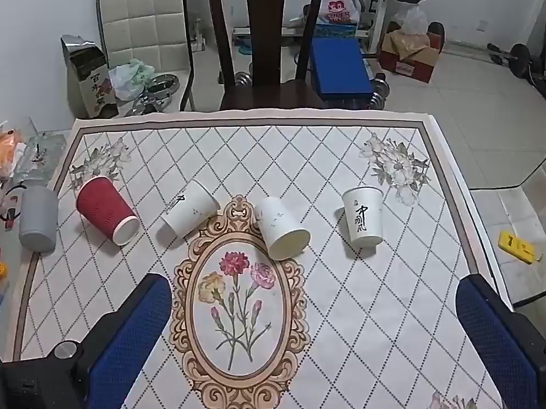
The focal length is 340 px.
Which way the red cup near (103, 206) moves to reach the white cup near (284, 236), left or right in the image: right.
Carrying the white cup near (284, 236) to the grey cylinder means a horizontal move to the left in the frame.
